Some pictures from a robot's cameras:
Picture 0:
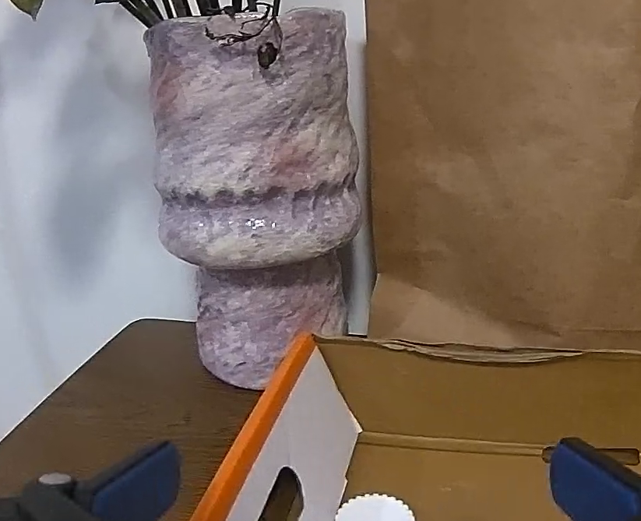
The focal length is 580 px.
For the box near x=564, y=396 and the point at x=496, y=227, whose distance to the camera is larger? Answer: The point at x=496, y=227 is the farther one.
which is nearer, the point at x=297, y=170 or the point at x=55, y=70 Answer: Pretty sure it's the point at x=297, y=170.
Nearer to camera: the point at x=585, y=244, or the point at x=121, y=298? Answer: The point at x=585, y=244.
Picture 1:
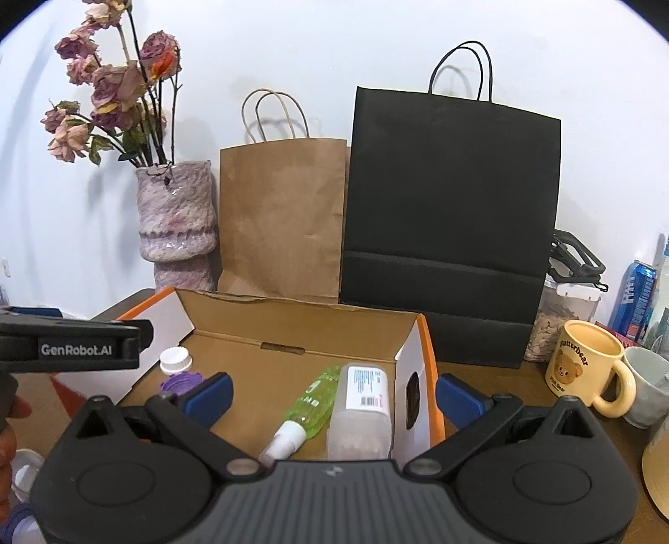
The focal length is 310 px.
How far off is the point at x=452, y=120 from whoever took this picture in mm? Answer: It's 285 millimetres away.
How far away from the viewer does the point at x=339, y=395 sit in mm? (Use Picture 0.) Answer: Roughly 312 millimetres.
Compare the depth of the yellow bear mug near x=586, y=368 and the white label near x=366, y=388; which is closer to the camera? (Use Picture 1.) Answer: Closer: the white label
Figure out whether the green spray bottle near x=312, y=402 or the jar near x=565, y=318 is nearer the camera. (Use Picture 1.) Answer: Going with the green spray bottle.
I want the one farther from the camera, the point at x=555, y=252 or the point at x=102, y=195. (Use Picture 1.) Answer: It would be the point at x=102, y=195.
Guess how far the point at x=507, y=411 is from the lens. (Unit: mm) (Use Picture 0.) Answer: Maybe 295 millimetres.
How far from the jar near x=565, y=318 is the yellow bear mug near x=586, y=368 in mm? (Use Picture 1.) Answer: That's roughly 90 millimetres.
